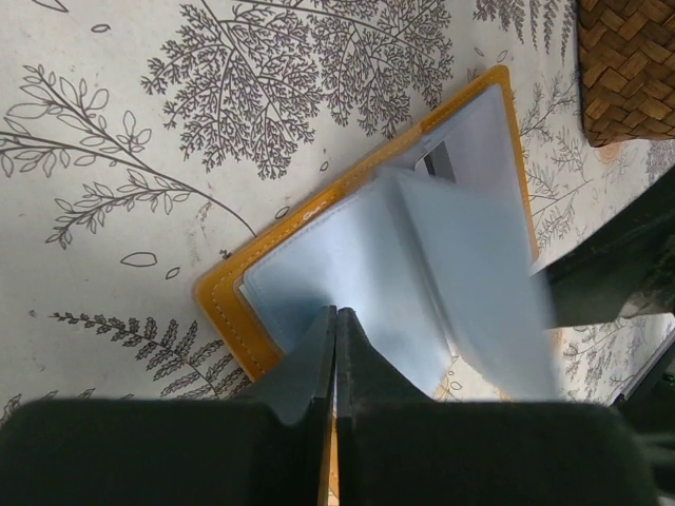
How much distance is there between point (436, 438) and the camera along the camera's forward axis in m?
0.031

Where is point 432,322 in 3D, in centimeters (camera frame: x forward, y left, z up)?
(18.6, -3.9, -2.8)

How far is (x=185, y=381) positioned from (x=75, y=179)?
60mm

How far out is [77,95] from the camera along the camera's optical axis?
0.100 m

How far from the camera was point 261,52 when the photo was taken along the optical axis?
0.416ft

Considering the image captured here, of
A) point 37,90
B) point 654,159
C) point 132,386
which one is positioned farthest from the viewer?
point 654,159

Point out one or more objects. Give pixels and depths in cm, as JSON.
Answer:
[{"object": "table", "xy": [53, 127], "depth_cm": 9.8}, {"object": "holder", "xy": [315, 244], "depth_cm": 14.5}]

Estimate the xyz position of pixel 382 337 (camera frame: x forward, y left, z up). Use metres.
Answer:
(0.168, -0.017, -0.031)

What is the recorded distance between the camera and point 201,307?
4.96 inches

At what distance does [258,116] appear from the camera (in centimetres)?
12.9

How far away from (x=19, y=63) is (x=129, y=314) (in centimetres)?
6.0

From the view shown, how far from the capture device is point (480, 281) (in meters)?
0.178

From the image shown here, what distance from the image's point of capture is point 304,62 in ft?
0.447

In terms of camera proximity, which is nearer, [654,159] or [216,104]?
[216,104]

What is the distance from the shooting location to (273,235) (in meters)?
0.136

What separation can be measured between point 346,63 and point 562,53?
15.2 centimetres

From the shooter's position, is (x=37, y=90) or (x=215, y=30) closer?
(x=37, y=90)
